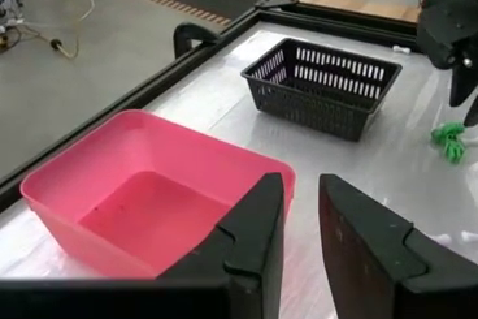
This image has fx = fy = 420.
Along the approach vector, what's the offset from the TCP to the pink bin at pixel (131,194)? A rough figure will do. 25 centimetres.
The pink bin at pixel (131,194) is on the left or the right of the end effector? Left.
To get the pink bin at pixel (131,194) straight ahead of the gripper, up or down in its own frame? Down.
